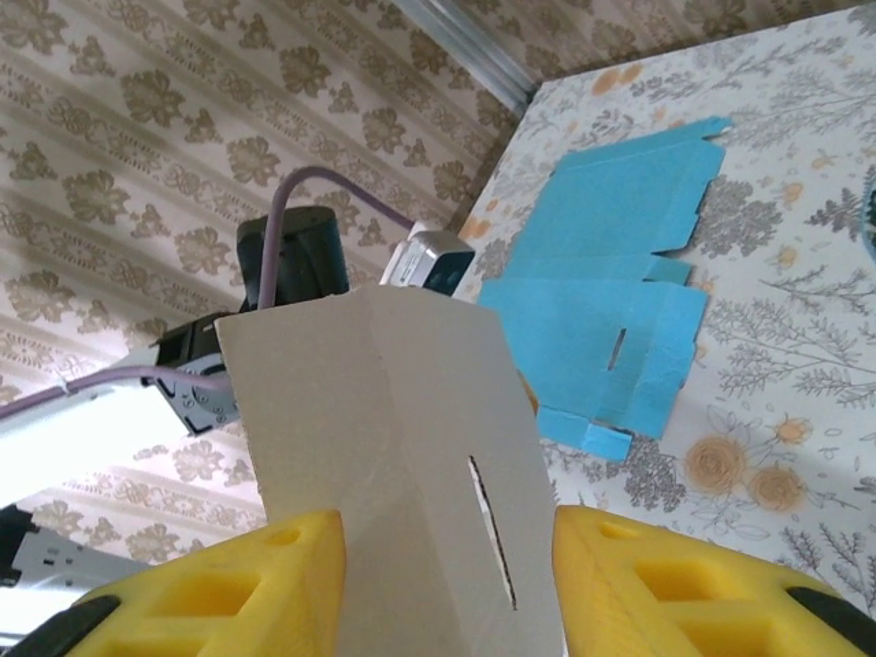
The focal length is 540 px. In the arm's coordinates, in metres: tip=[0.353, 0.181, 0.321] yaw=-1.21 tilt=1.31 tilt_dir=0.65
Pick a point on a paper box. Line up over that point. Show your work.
Paper box: pixel (385, 404)
Going straight down, the gripper lands: below the picture
Error right in the picture ≈ -0.020 m
Error up in the picture ≈ 0.037 m
Picture right, in the arm's axes = (cos(yaw), sin(yaw)) = (cos(-1.21), sin(-1.21)) = (0.353, -0.936)
Picture up, in the arm's axes = (-sin(yaw), cos(yaw)) = (0.936, 0.353)
Move = error right * picture right + error up * picture up = -0.020 * (0.353, -0.936) + 0.037 * (0.936, 0.353) = (0.028, 0.032) m
Target = tip + move = (0.353, 0.181) + (0.028, 0.032) = (0.381, 0.213) m
Distance to move = sqrt(0.028^2 + 0.032^2) = 0.043 m
Already lined up (within 0.02 m)? 0.043 >= 0.02, so no
